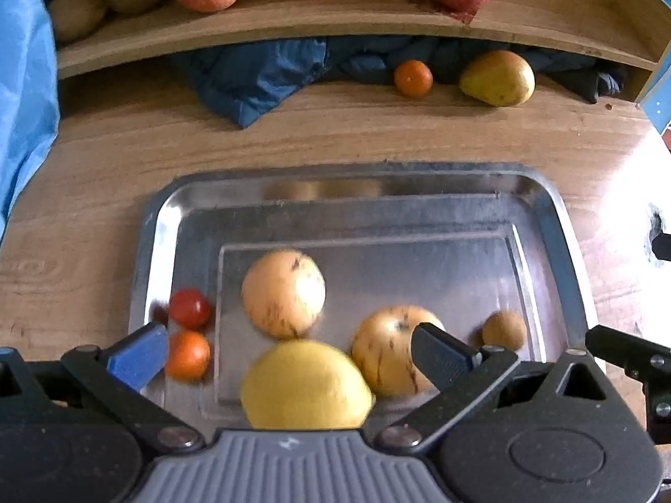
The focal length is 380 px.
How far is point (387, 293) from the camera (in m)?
0.231
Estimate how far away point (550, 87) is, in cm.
31.4
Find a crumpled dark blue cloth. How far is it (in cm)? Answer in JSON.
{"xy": [265, 77], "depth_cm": 28.9}
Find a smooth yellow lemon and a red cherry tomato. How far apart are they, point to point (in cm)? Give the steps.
Smooth yellow lemon: pixel (306, 385), depth ~ 16.0 cm
Red cherry tomato: pixel (190, 308), depth ~ 21.5 cm
Gap across the image ~ 7.0 cm
Depth gap = 21.5 - 16.0 = 5.5 cm
Distance = sqrt(gap across the image**2 + depth gap**2) = sqrt(7.0**2 + 5.5**2) = 8.9 cm
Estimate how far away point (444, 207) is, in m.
0.255
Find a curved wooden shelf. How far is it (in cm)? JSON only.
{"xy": [543, 6], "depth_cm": 28.0}
